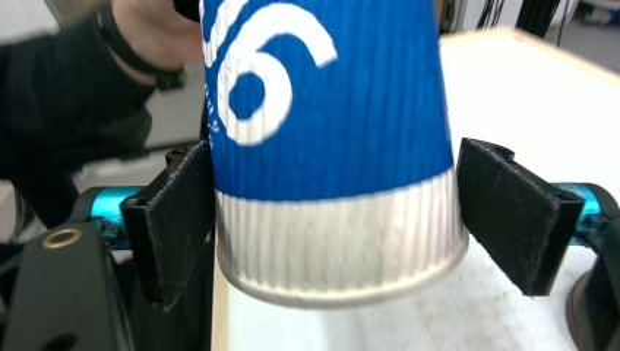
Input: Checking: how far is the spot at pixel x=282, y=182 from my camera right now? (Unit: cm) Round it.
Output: 8 centimeters
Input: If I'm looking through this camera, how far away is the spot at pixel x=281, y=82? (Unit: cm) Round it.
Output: 7 centimeters
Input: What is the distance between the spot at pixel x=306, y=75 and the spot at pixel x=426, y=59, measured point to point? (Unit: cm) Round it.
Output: 3 centimeters
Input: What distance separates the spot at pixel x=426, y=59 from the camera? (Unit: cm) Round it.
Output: 7 centimeters
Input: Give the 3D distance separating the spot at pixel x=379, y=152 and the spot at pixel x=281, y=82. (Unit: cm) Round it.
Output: 3 centimeters
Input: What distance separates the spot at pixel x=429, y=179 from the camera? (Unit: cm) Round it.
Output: 8 centimeters
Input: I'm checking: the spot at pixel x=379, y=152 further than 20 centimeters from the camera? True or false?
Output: false
